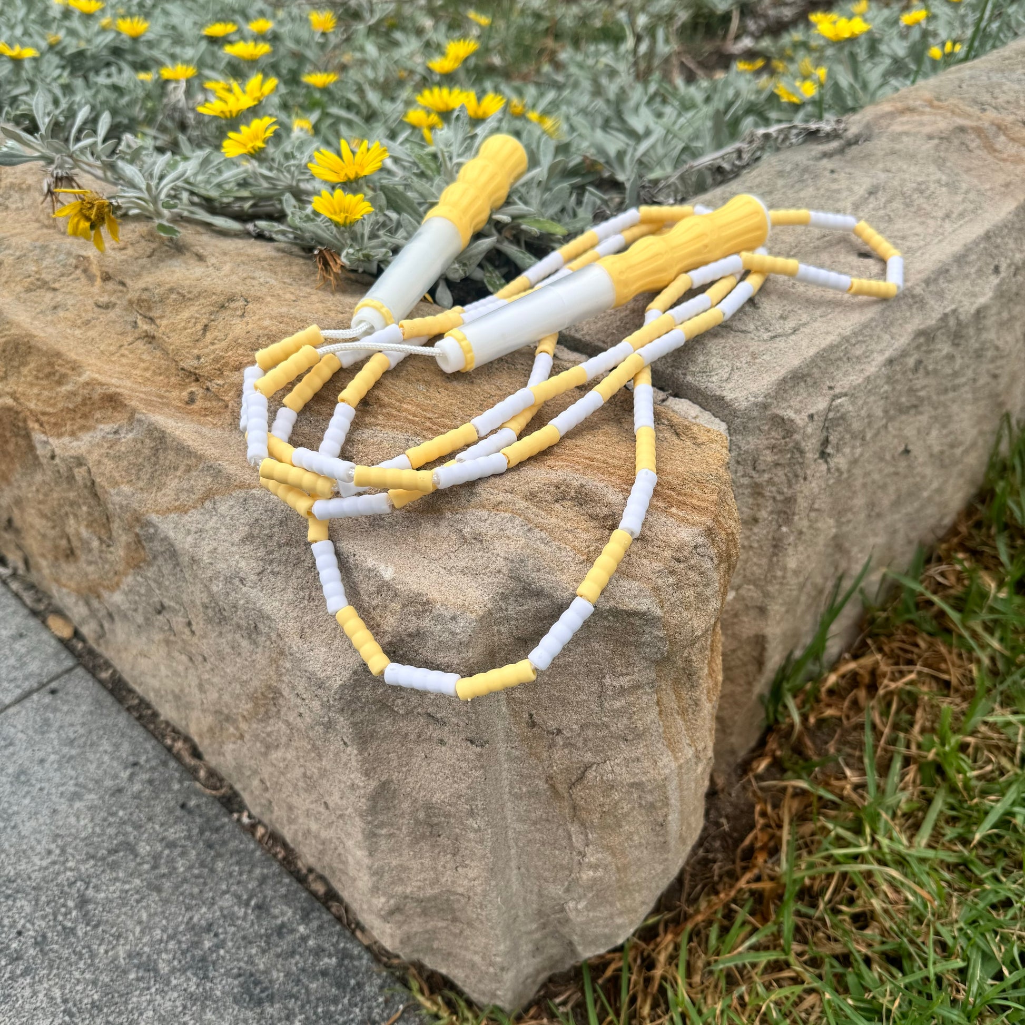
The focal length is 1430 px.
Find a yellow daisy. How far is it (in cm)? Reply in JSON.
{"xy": [347, 162], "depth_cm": 58.6}
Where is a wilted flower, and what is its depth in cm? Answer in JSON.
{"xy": [88, 215], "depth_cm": 57.2}
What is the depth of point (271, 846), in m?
0.609
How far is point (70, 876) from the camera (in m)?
0.589
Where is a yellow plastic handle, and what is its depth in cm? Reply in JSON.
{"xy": [688, 247], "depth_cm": 57.0}
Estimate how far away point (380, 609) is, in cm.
48.7
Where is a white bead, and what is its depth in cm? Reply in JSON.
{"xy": [353, 506], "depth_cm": 48.3}
